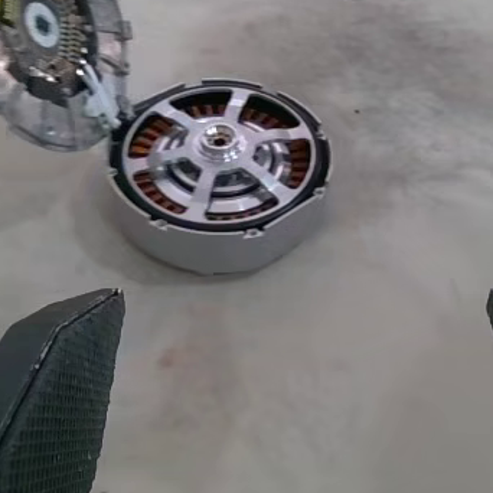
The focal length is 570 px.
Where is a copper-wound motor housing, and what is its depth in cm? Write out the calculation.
Pixel: (218, 231)
Opposite edges: (110, 177), (329, 177)
Size in the image = 329 - 110 = 219 px
True size: about 8.8 cm
Distance from the camera = focal length * true size / size in the image = 570 * 8.8 / 219 = 22.9 cm
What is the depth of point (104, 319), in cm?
9.5
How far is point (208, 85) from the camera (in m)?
0.25
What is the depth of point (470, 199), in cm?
26.7
